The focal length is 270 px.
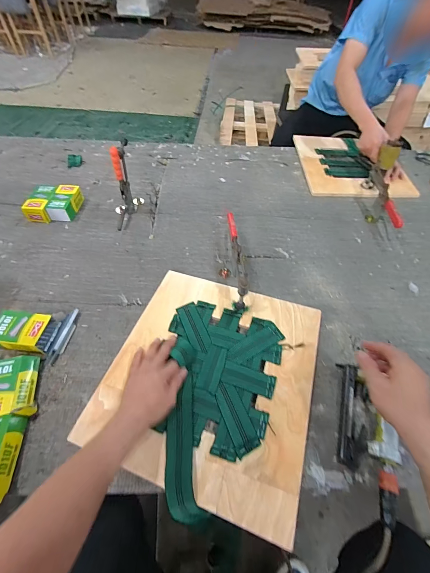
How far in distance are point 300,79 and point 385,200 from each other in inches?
54.46

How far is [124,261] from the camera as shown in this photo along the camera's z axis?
2.467ft

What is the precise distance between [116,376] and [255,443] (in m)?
0.297

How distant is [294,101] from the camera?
170.5 centimetres

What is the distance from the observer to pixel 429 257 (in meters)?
0.782

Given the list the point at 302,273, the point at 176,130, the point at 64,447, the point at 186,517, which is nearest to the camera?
the point at 186,517

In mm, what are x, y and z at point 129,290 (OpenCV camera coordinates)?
(-218, 8, 696)

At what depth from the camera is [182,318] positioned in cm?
63.5

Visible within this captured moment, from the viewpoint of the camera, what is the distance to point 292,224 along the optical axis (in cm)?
86.8

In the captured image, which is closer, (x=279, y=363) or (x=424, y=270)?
(x=279, y=363)

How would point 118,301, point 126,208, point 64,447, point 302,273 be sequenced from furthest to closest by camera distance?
point 126,208 > point 302,273 > point 118,301 > point 64,447

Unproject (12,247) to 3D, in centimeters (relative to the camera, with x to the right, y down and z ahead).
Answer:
(-57.4, -11.1, 77.3)

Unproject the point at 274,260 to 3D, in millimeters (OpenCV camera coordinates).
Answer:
(176, -78, 777)

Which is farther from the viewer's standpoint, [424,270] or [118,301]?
[424,270]

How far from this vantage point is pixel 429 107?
1672 millimetres

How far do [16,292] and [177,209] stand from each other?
505 millimetres

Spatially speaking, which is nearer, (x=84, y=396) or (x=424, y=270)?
(x=84, y=396)

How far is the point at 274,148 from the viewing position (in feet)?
3.775

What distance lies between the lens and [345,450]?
1.556 ft

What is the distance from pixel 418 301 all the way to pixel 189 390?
62.5cm

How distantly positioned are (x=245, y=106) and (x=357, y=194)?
1.940 metres

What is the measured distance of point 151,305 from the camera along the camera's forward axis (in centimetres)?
65.3

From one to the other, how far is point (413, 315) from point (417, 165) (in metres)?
0.796
